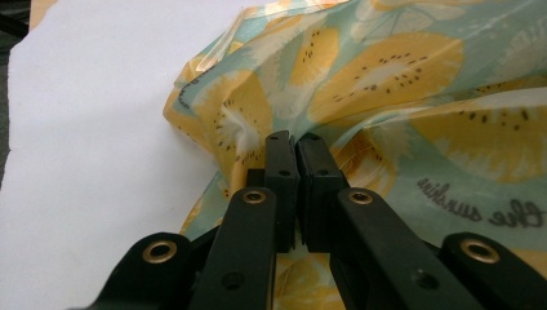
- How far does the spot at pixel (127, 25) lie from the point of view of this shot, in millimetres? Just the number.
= 206
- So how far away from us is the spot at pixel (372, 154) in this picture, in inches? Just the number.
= 4.8
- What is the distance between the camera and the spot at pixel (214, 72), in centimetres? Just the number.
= 11.5
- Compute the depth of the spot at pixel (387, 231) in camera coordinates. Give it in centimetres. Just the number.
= 6.3
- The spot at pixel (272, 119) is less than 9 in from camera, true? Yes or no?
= Yes.
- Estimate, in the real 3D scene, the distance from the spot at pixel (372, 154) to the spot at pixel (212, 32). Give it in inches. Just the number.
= 6.0
